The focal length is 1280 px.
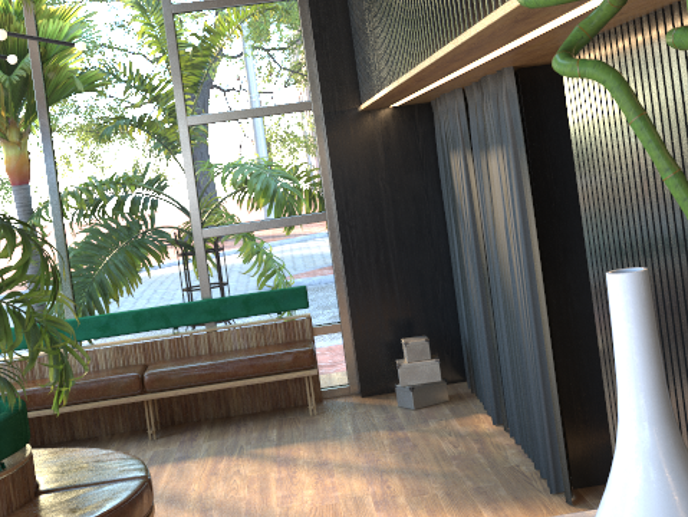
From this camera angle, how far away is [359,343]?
915 cm

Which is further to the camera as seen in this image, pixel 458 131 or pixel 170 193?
pixel 170 193

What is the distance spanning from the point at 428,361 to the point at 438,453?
134 cm

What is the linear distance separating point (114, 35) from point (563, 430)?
480 cm

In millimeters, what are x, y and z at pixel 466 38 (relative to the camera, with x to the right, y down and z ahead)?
(375, -679, 3876)

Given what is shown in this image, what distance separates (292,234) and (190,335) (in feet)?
3.35

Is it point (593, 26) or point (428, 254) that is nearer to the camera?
point (593, 26)

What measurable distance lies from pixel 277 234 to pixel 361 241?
636mm

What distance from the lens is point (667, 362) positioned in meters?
4.14

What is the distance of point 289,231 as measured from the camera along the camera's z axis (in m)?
9.30

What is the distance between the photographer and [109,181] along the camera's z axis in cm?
921

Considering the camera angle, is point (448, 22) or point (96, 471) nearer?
point (448, 22)

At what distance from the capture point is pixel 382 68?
710 centimetres

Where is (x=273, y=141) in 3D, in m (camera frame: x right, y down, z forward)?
(-0.51, -0.85, 9.24)

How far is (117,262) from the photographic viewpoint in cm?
925

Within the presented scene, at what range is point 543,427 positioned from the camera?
6.07 m

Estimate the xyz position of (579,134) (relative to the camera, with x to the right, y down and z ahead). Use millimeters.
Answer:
(908, -479, 4866)

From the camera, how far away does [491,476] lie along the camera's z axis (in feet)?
21.6

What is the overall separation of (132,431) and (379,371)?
5.87 feet

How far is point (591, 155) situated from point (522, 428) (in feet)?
8.29

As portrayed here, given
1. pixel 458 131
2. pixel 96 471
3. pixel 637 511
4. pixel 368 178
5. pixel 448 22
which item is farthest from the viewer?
pixel 368 178

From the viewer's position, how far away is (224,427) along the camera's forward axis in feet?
29.0

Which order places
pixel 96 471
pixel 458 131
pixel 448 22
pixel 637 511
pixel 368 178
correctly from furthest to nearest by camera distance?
pixel 368 178 > pixel 458 131 > pixel 96 471 > pixel 448 22 > pixel 637 511
